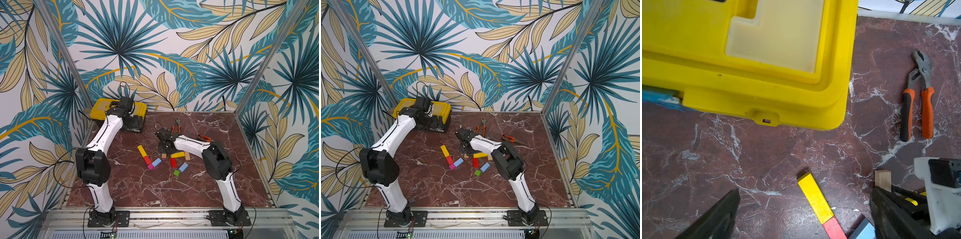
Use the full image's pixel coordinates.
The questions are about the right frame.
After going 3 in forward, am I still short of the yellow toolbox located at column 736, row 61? nope
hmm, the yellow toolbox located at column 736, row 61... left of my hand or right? left
